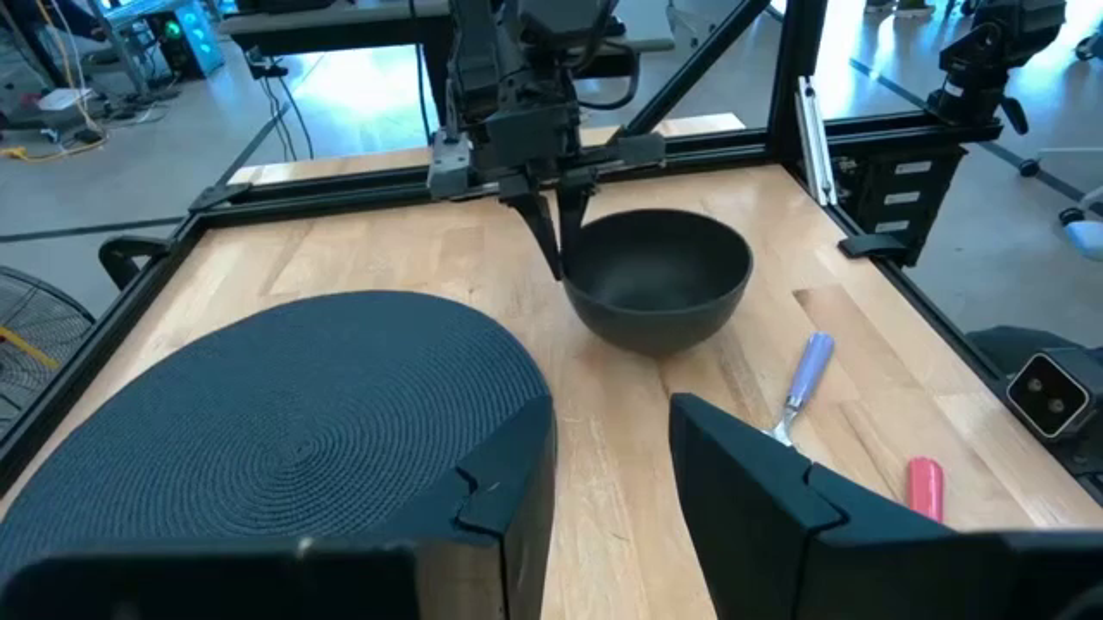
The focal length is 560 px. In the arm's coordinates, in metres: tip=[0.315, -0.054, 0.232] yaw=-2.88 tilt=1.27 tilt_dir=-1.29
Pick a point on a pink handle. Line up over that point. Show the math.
Pink handle: pixel (924, 471)
Spot straight below the gripper: below the image
Error right in the image: about 0.203 m
Error up in the image: about 0.140 m
Image right, in the arm's axes = (cos(yaw), sin(yaw)) = (cos(-2.88), sin(-2.88)) = (-0.966, -0.259)
Image up, in the arm's axes = (-sin(yaw), cos(yaw)) = (0.259, -0.966)
Move = error right * image right + error up * image up = 0.203 * (-0.966, -0.259) + 0.140 * (0.259, -0.966) = (-0.160, -0.188) m
Goal = tip + move = (0.315, -0.054) + (-0.160, -0.188) = (0.155, -0.242) m
Distance to move = sqrt((-0.160)^2 + (-0.188)^2) = 0.247 m
Already lined up (within 0.02 m)? 0.247 >= 0.02, so no
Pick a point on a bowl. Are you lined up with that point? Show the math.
Bowl: pixel (657, 267)
Spot straight below the gripper: below the image
Error right in the image: about 0.065 m
Error up in the image: about 0.335 m
Image right, in the arm's axes = (cos(yaw), sin(yaw)) = (cos(-2.88), sin(-2.88)) = (-0.966, -0.259)
Image up, in the arm's axes = (-sin(yaw), cos(yaw)) = (0.259, -0.966)
Move = error right * image right + error up * image up = 0.065 * (-0.966, -0.259) + 0.335 * (0.259, -0.966) = (0.024, -0.340) m
Goal = tip + move = (0.315, -0.054) + (0.024, -0.340) = (0.339, -0.394) m
Distance to move = sqrt(0.024^2 + (-0.340)^2) = 0.341 m
Lined up (within 0.02 m)? 0.341 >= 0.02, so no
